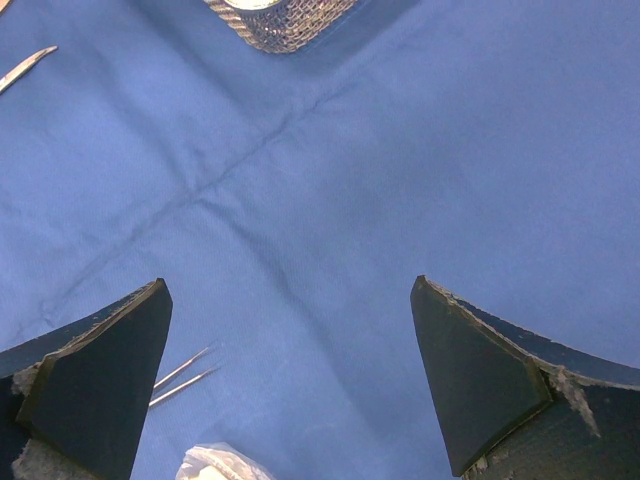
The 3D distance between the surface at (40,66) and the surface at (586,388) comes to 37 centimetres.
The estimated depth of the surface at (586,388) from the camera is 6 centimetres.
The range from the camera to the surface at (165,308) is 14 centimetres.
